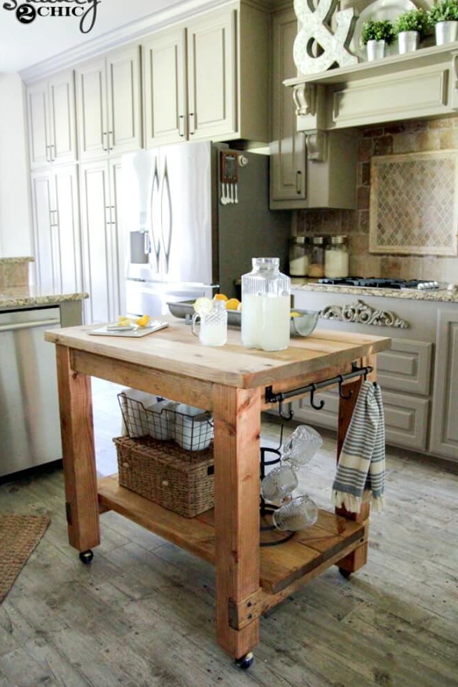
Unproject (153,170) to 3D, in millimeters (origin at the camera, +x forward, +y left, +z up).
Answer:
(3661, 475, 1092)

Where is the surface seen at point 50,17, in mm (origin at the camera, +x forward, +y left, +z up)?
(3907, 1204, 2205)

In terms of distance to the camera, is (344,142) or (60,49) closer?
(344,142)

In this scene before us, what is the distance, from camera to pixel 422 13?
8.99ft

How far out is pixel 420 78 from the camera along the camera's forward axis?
2.82 m

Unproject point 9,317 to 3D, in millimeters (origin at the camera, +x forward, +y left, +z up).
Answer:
(2558, 962, 114)

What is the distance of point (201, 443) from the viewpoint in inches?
76.5

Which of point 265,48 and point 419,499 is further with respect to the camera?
point 265,48

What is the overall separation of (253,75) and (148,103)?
0.91 meters

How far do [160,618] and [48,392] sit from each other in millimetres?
1353

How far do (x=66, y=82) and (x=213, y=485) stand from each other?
13.6 ft

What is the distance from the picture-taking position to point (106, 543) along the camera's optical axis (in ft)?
7.06

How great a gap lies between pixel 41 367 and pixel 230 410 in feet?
5.22

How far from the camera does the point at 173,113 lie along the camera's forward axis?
12.8 ft

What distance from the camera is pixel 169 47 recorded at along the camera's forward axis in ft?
12.7

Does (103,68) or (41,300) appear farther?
(103,68)

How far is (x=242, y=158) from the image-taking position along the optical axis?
3455 millimetres

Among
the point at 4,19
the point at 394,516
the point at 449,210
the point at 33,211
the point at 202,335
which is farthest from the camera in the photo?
the point at 33,211

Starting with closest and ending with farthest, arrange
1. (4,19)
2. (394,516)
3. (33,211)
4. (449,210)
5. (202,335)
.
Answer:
(202,335) < (394,516) < (449,210) < (4,19) < (33,211)

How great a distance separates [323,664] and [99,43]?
172 inches

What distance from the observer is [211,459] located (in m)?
1.90

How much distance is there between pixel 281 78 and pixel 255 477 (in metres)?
2.89

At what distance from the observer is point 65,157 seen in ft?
16.2
